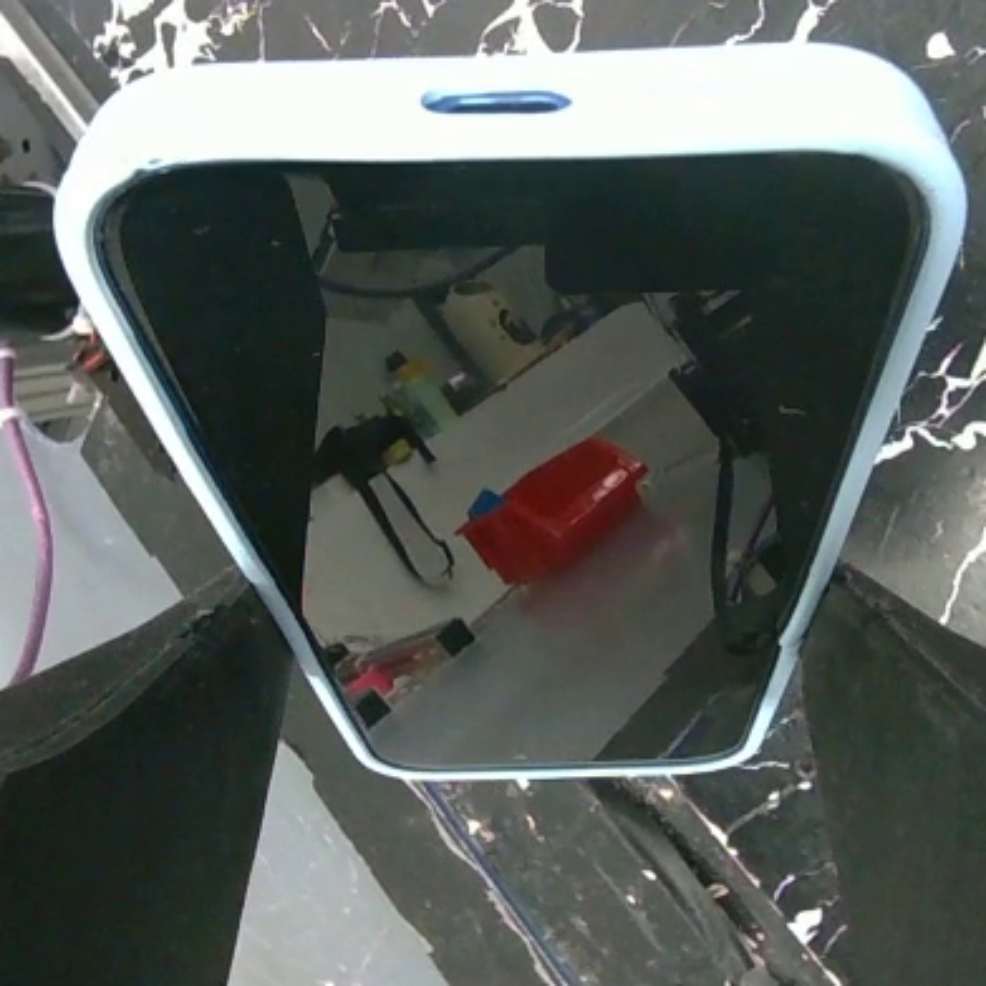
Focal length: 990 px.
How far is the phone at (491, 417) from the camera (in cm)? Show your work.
Physical span ≈ 7.2 cm
Edge pixels: (157, 429), (895, 403)
Span in the image = sqrt((895 - 157)^2 + (429 - 403)^2) = 738 px
Distance from the camera = focal length * physical span / span in the image = 990 * 7.2 / 738 = 9.7 cm
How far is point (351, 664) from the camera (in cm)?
13.9
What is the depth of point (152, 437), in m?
0.413
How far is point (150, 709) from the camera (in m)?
0.094
